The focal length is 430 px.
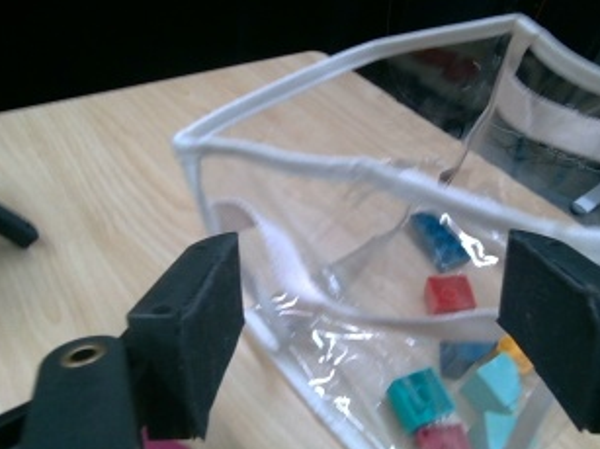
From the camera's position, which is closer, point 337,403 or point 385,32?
point 337,403

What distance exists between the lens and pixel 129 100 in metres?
0.504

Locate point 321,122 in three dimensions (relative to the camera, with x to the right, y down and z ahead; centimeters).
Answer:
(2.8, -12.6, 52.5)

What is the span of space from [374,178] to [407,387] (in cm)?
16.9

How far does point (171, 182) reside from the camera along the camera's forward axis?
16.40 inches

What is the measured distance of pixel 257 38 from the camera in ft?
5.229

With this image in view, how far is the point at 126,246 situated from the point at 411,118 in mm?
390

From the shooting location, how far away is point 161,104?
50.6 cm

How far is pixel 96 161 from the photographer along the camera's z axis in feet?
1.394

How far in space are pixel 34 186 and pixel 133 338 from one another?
1.271 ft

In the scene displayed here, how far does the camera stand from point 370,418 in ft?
0.905

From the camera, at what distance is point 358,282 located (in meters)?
0.355

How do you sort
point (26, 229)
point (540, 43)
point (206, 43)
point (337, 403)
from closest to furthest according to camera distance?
point (540, 43), point (337, 403), point (26, 229), point (206, 43)

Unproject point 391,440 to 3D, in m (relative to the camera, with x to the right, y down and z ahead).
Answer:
(0.059, 0.139, 0.267)

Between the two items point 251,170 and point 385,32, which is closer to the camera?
point 251,170

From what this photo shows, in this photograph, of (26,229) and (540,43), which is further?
(26,229)

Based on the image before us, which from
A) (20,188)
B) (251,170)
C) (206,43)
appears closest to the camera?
(251,170)

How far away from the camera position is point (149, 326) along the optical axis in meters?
0.067

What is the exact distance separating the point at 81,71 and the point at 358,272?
4.123ft

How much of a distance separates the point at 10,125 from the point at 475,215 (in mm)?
471

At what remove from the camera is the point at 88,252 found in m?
0.349

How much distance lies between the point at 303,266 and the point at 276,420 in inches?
4.78

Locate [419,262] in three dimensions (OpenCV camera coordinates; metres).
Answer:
(0.109, 0.035, 0.379)
